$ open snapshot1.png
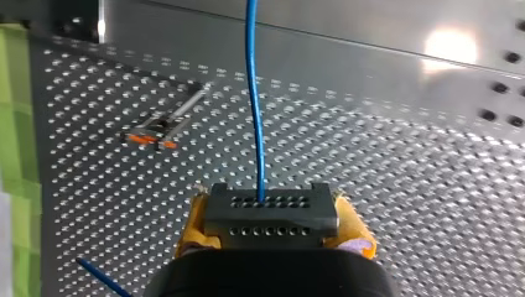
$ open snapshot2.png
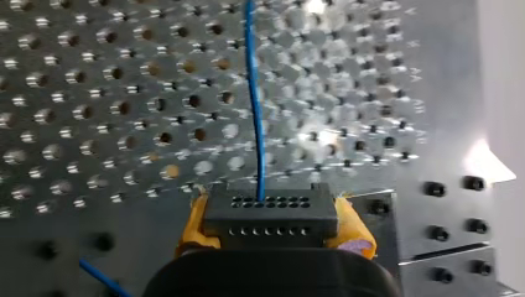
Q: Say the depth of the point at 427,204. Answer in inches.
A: 9.8
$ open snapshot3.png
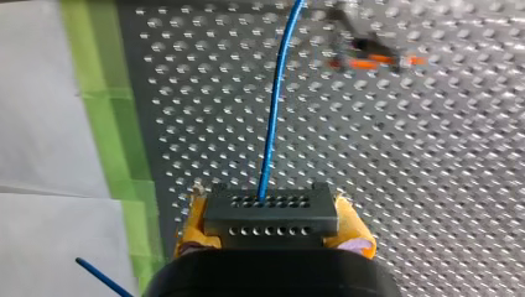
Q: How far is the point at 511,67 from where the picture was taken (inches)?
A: 12.4
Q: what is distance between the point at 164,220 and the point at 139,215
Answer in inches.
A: 1.1
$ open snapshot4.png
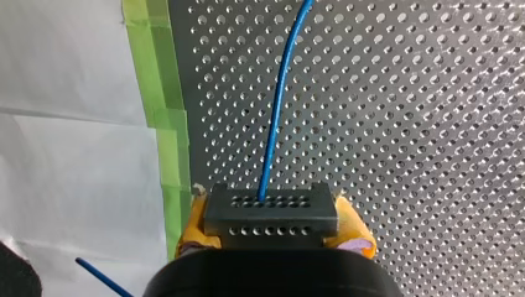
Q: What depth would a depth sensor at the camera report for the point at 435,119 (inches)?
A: 15.9
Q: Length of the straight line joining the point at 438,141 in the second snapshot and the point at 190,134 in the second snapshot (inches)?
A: 6.3
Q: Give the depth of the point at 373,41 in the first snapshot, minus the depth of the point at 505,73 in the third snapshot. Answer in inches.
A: 2.3
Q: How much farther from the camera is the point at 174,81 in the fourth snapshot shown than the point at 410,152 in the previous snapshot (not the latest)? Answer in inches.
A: 2.3
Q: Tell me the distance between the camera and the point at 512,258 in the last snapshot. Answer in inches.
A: 18.7
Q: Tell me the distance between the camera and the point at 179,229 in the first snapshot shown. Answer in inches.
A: 19.0
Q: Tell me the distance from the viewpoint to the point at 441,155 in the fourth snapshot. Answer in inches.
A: 16.6
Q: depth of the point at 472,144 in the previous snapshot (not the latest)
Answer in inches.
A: 13.8
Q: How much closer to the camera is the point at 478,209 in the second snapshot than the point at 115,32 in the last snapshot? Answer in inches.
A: 5.9
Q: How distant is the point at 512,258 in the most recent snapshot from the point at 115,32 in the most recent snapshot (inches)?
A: 21.7
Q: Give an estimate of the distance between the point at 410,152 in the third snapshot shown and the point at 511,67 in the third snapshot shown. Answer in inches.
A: 4.3
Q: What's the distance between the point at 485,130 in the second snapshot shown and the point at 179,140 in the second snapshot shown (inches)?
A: 8.0
